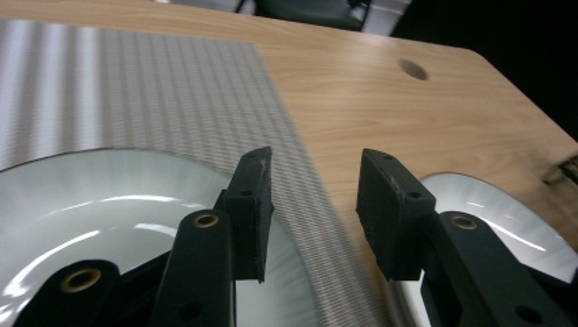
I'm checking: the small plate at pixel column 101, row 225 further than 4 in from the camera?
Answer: Yes
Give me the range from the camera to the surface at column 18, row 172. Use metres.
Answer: 0.137 m
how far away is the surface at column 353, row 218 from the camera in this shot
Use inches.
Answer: 8.9 in
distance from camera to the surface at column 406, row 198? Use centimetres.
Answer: 7.5 cm
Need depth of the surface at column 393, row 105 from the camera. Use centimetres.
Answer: 35.1 cm
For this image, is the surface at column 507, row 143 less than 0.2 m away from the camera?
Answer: No
